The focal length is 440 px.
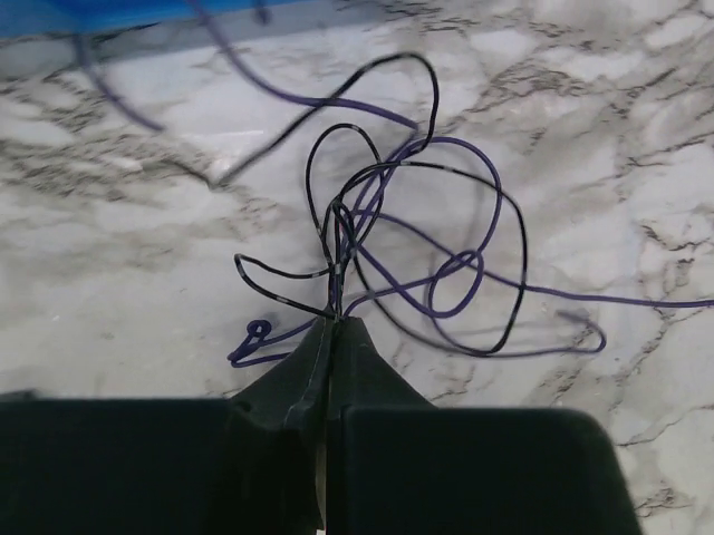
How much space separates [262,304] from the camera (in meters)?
0.16

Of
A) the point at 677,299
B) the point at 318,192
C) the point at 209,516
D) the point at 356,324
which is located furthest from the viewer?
the point at 677,299

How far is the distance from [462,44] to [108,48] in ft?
0.38

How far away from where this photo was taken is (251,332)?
16.3cm

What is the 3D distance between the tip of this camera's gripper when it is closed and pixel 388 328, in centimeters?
2.7

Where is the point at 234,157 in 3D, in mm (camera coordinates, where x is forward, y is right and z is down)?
(150, -43, -40)

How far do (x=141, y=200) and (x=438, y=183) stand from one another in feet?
0.34

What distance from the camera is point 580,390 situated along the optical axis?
18.6 centimetres

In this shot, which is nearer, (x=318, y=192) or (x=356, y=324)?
(x=356, y=324)

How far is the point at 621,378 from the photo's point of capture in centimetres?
18.8

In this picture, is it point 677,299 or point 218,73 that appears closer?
point 218,73

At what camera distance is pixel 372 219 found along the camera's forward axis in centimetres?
15.8

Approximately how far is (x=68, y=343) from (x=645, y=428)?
0.24m

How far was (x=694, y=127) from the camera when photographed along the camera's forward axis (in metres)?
0.17

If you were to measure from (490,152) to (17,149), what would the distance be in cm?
16.1

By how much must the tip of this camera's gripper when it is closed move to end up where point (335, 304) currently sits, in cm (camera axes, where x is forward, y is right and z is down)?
(1.4, -0.3, -0.7)

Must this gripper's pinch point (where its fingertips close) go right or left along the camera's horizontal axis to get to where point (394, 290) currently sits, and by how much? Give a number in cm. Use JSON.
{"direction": "right", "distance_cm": 1.9}

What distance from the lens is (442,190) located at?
6.33 inches

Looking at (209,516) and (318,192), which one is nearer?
(209,516)

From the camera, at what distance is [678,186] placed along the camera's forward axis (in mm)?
172

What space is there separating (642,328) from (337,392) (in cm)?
16.0

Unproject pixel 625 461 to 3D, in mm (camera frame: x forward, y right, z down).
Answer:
(197, 121, 86)

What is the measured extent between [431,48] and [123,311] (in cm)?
14.3

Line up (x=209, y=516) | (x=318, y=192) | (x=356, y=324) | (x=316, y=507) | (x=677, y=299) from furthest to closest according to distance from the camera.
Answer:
(x=677, y=299)
(x=318, y=192)
(x=356, y=324)
(x=316, y=507)
(x=209, y=516)

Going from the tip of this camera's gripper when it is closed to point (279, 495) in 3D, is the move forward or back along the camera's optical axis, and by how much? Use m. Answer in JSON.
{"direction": "back", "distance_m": 0.097}

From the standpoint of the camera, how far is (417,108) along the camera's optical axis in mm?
154

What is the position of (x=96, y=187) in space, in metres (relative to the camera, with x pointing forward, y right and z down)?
(0.146, -0.089, -0.029)
